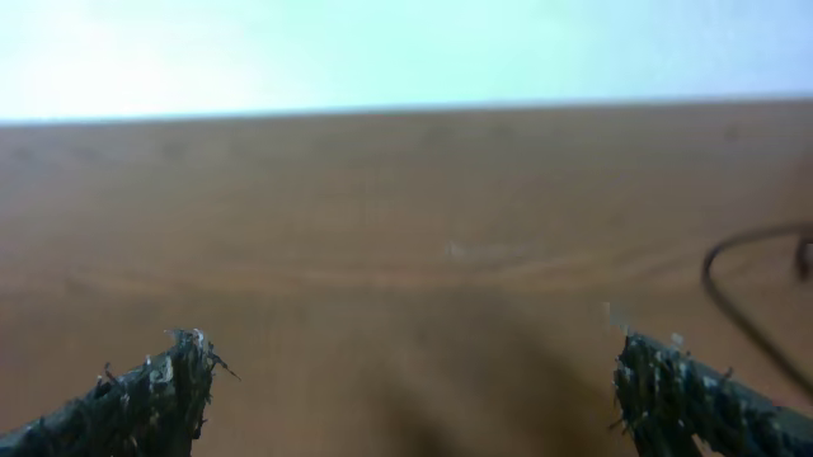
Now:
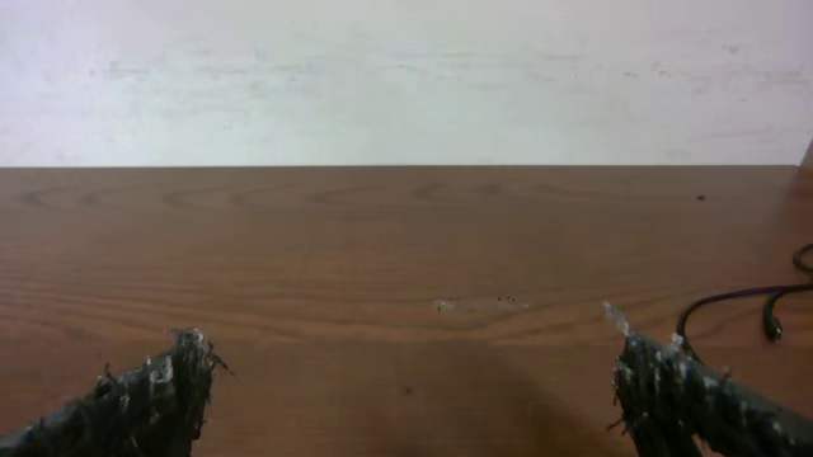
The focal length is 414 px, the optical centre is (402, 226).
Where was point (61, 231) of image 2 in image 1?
[58, 186]
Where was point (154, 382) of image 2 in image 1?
on the gripper
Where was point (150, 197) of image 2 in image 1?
[147, 149]
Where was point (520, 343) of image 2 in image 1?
[534, 288]
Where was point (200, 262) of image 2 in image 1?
[200, 213]
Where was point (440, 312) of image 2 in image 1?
[450, 258]
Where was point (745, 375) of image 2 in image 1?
[773, 316]
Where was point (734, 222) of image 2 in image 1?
[765, 160]
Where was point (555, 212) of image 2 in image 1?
[571, 154]
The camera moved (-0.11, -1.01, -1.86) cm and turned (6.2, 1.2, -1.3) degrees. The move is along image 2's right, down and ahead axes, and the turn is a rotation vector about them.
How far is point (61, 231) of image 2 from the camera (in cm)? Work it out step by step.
Same point in image 1: (58, 186)
Lens distortion: small
Corrected for the turn = (58, 186) rotated by (-6.2, -1.2, 1.3) degrees = (46, 223)
Shift in x = 46 - 61 = -15 px
Pixels from centre = 46 - 402 = -356 px
Depth = (focal length × move right - pixels from centre × move ahead) / shift = (414 × (-0.11) - (-356) × (-1.86)) / (-15) = (-45.54 - 662.16) / (-15) = -707.7 / (-15) = 47.2 cm
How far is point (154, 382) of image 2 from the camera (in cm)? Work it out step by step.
Same point in image 1: it moves with the camera, so can't triangulate
Estimated depth ≈ 7.6 cm
